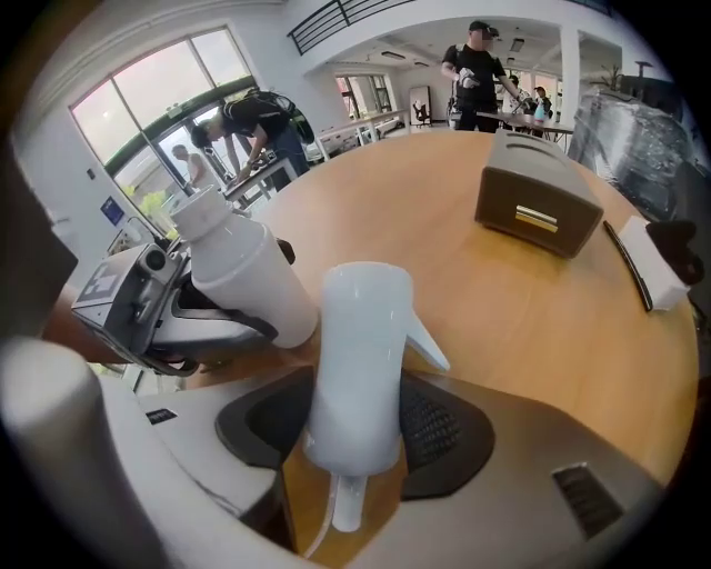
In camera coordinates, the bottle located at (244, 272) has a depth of 0.084 m.
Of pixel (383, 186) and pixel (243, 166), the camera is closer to pixel (383, 186).
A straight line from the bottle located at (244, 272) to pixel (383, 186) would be 0.284 m long.
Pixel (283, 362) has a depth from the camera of 0.145 m.
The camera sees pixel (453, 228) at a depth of 0.171 m.
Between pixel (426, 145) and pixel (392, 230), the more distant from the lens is pixel (426, 145).
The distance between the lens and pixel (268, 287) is 0.099 m.
